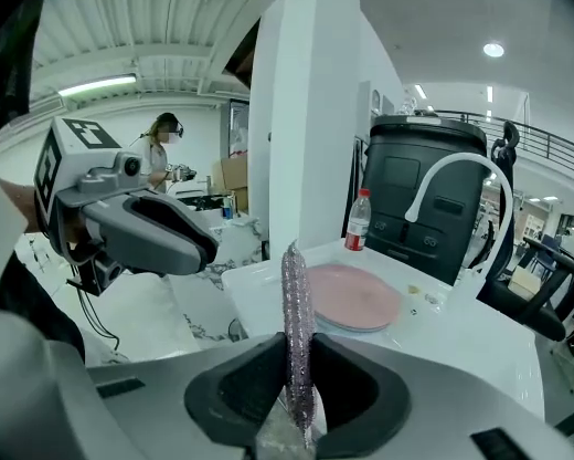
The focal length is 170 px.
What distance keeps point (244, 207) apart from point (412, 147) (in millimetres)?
1337

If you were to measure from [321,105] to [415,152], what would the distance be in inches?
16.62

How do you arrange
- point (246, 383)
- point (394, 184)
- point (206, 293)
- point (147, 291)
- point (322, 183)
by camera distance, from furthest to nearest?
point (147, 291), point (206, 293), point (394, 184), point (322, 183), point (246, 383)

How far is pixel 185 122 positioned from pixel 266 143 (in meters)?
1.700

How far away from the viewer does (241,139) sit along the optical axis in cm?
206.2

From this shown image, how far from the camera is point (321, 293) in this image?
38.1 centimetres

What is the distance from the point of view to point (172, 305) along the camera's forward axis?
124.1 centimetres

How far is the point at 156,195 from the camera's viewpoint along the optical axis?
0.153 meters

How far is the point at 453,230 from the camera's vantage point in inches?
19.11

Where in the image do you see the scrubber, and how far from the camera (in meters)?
[294,300], 0.106 meters

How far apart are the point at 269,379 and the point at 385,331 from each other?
0.307 meters

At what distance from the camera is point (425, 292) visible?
348mm

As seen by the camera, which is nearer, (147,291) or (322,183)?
(322,183)

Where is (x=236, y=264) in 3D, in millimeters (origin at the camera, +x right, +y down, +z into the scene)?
(-251, 169, 798)

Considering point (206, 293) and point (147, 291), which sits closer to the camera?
point (206, 293)

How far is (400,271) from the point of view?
434 millimetres

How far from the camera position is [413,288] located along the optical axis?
1.218 feet

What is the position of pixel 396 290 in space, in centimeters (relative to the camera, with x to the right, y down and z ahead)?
(29.8, 15.8, 37.6)
